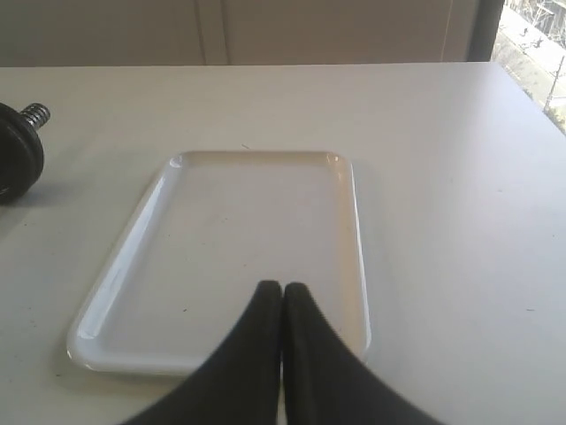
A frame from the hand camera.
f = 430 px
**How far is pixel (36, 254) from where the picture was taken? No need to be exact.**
38 cm

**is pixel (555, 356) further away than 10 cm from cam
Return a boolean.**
true

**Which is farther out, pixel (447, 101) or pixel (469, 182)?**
pixel (447, 101)

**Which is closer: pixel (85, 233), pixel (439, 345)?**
pixel (439, 345)

